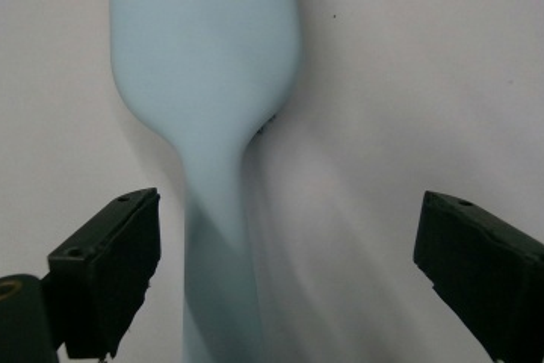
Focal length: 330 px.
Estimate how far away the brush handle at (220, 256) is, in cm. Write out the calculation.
Actual span: about 2.2 cm
Opposite edges: (185, 256), (251, 256)
Span in pixels = 251 - 185 = 66 px
Depth = focal length * actual span / span in pixels = 330 * 2.2 / 66 = 11.0 cm
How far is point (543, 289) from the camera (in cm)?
5.9
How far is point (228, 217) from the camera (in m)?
0.110
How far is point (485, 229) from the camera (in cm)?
6.9
